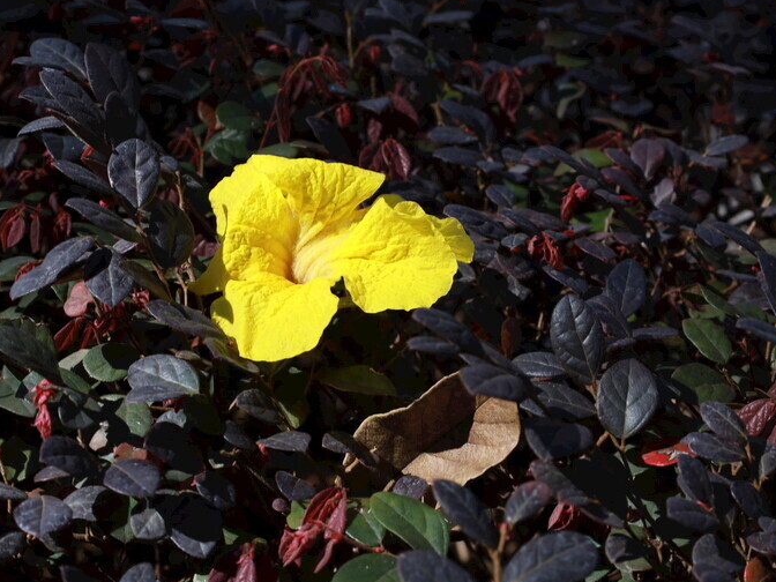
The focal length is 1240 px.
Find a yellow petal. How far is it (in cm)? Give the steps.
Position in the image: (318, 187)
Opposite edges: (246, 165), (366, 199)
Span in pixels = √((366 − 246)² + (199 − 165)²) = 125 px
Real span ≈ 3.7 cm
Depth = focal length × real span / span in pixels = 1240 × 3.7 / 125 = 36.7 cm
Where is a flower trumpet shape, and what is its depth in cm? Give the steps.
Position in the image: (318, 252)
Opposite edges: (209, 265), (469, 238)
Span in pixels = √((469 − 209)² + (265 − 238)²) = 261 px
Real span ≈ 7.6 cm
Depth = focal length × real span / span in pixels = 1240 × 7.6 / 261 = 36.1 cm
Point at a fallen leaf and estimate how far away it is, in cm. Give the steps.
Position in the image: (444, 433)
Opposite edges: (345, 456), (520, 426)
Span in pixels = √((520 − 345)² + (456 − 426)²) = 178 px
Real span ≈ 5.2 cm
Depth = focal length × real span / span in pixels = 1240 × 5.2 / 178 = 36.2 cm
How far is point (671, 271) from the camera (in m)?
0.450
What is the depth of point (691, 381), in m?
0.391
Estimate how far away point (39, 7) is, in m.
0.488
